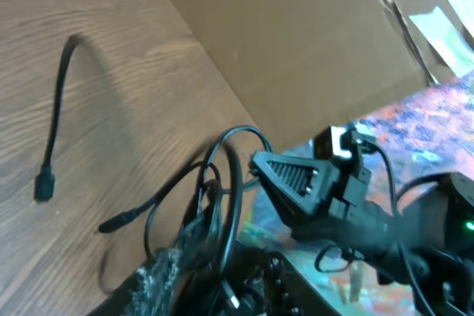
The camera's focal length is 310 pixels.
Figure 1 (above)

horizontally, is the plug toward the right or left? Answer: Left
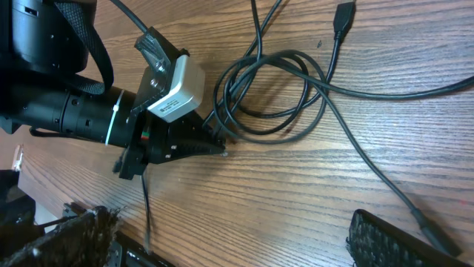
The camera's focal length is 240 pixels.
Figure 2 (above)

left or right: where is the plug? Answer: Right
